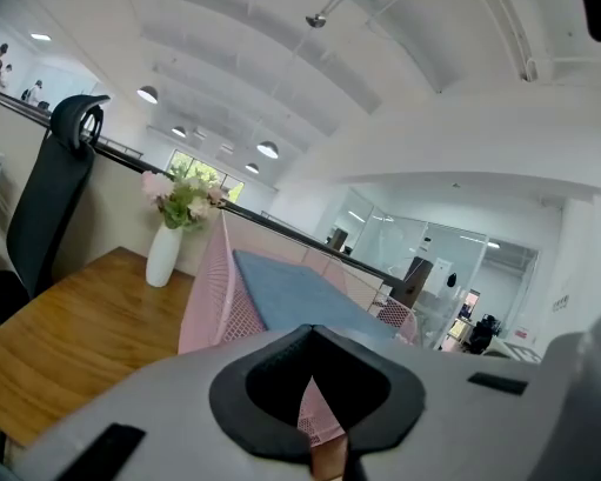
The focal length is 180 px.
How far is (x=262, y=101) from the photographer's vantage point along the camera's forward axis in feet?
11.295

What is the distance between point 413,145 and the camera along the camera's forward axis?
1.722 m

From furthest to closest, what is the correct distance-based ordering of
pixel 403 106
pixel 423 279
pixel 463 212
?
pixel 463 212
pixel 403 106
pixel 423 279

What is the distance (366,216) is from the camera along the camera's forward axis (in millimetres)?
4171

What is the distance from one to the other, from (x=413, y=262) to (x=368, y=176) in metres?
1.477

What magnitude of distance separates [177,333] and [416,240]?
12.778 feet

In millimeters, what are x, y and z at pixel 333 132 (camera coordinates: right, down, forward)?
(759, -2583, 3769)

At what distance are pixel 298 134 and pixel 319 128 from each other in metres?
0.685

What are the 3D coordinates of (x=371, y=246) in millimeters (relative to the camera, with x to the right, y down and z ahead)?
(1732, 148, 4149)

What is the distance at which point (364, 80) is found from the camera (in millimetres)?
2141

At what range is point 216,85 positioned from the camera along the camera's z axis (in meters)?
3.130

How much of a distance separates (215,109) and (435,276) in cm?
654.8

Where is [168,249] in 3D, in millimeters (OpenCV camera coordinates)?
(-337, 25, 400)

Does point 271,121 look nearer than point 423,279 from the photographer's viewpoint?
No

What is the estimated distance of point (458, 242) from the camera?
2.480m

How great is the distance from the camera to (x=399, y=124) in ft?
6.626

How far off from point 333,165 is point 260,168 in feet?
10.791

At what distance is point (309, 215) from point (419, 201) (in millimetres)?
2412

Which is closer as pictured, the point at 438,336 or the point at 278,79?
the point at 438,336

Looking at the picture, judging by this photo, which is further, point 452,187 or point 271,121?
point 271,121

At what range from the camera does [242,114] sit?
13.215ft

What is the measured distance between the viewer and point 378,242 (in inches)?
158.01

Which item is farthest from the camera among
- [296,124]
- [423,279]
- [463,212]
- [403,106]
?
[296,124]
